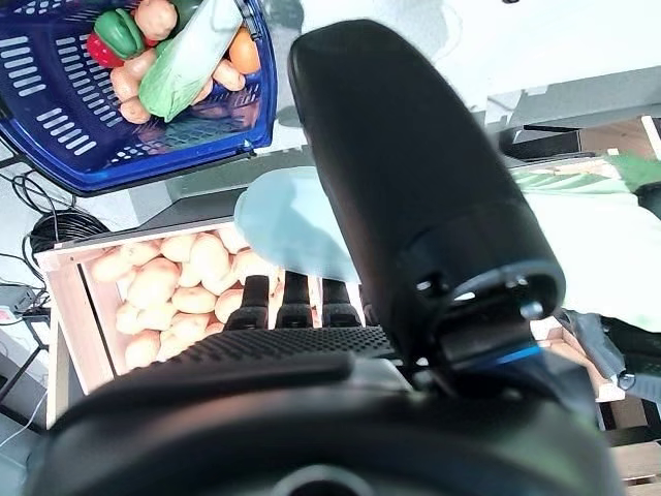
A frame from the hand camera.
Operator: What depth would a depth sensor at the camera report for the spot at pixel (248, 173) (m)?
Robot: About 0.830 m from the camera.
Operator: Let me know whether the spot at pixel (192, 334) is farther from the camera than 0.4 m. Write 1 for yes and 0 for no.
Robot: 1
